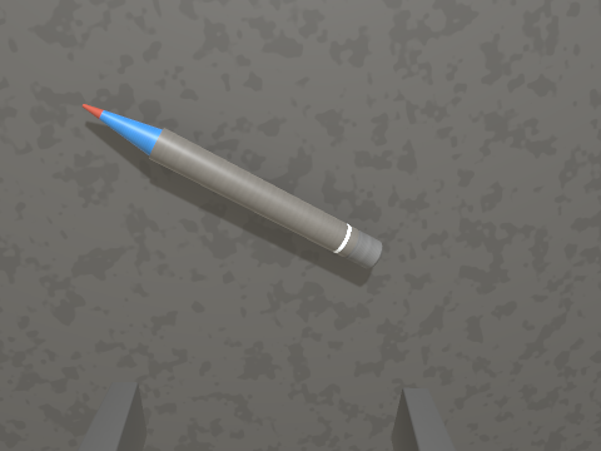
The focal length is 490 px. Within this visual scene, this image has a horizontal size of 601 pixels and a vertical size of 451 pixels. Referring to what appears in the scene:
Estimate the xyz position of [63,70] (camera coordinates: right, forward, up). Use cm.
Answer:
(-6.9, 14.0, 4.5)

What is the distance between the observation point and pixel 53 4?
0.134 m

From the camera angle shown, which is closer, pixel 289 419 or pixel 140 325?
pixel 140 325

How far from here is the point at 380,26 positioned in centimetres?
14.6

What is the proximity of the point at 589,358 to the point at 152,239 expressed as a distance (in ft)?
0.564

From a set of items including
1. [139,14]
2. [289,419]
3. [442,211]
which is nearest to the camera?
[139,14]

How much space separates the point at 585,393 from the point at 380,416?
8.4 centimetres

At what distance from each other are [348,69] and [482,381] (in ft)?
0.425

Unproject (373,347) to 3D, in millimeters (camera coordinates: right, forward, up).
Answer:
(27, 183, -45)

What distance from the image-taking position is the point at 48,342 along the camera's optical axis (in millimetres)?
167

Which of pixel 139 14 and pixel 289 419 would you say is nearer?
pixel 139 14

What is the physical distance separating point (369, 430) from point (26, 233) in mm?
145

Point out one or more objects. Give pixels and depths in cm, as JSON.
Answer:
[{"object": "pen", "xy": [244, 188], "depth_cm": 14.7}]

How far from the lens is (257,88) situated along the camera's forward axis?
0.485 ft

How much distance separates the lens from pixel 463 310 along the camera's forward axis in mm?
183

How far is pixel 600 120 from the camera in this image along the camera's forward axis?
0.540ft

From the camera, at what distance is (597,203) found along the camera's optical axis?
0.175 m

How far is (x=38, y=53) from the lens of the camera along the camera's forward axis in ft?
0.450
